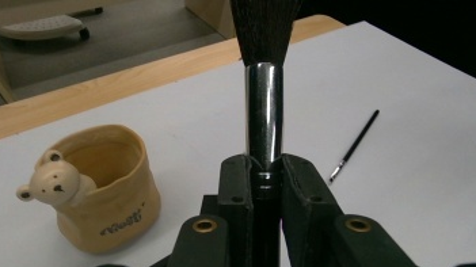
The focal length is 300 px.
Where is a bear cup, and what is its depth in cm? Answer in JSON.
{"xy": [102, 190], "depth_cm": 20.0}
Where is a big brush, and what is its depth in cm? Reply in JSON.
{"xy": [262, 88], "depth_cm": 8.6}
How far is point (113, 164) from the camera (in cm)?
25.9
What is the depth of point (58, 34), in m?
1.535
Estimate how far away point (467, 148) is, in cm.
34.7
